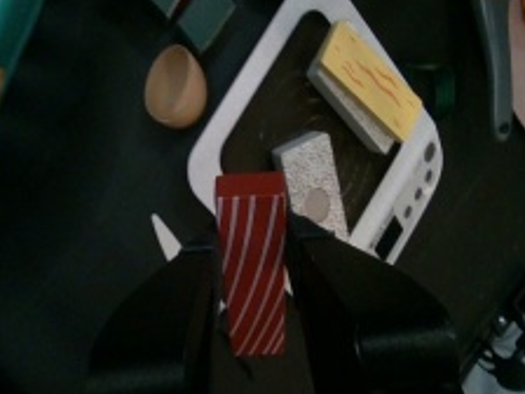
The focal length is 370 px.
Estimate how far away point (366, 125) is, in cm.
26.1
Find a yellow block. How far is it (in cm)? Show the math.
Location: (348, 57)
Edges: (329, 38), (413, 123)
Span in pixels = √((413 - 329)² + (123 - 38)²) = 120 px
True span ≈ 7.8 cm
Distance = focal length × true span / span in pixels = 370 × 7.8 / 120 = 24.1 cm
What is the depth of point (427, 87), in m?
0.309
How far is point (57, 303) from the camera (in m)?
0.270
